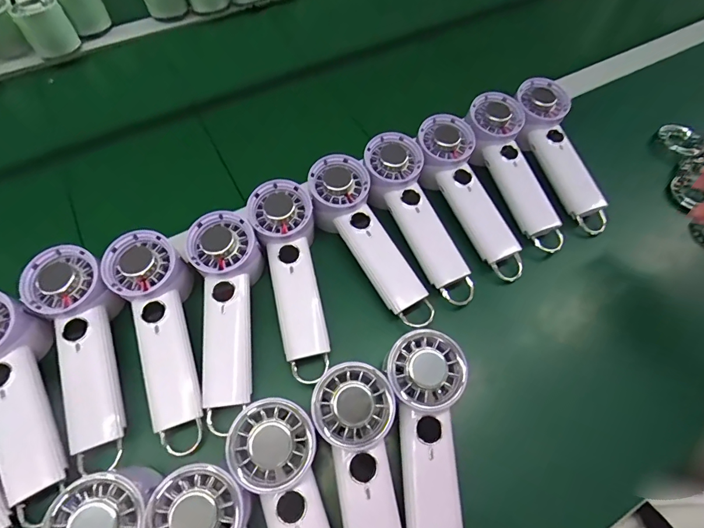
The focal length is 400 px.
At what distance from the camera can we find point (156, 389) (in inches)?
13.37

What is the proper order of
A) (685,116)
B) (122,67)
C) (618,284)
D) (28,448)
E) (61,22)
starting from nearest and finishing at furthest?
(28,448) < (618,284) < (61,22) < (122,67) < (685,116)

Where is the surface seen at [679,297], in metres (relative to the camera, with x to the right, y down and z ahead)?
(0.398, 0.041, 0.487)

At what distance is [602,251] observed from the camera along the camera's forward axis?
477mm

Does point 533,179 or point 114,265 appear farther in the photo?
point 533,179

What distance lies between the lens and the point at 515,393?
0.404 meters

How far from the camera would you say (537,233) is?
1.438ft

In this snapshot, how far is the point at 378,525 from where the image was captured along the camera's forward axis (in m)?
0.298

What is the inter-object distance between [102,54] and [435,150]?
0.563 metres

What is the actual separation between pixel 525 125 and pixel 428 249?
21.2 cm

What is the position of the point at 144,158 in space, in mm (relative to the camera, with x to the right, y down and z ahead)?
(-354, -180, 684)

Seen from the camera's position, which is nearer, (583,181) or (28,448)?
(28,448)

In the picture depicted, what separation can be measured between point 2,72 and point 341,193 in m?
0.582

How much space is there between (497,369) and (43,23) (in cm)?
75.1

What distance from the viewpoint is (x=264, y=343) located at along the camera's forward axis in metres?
0.375

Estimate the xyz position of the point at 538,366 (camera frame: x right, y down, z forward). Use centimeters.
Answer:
(19.6, 10.8, 42.1)

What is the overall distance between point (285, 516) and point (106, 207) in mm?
642

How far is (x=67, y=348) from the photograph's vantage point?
0.344m

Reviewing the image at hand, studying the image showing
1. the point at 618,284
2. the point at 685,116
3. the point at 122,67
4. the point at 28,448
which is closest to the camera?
the point at 28,448

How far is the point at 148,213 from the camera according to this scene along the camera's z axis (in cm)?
72.6

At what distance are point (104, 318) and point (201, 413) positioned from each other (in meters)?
0.129

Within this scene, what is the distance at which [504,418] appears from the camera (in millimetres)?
392

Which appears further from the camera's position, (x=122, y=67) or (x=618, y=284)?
(x=122, y=67)
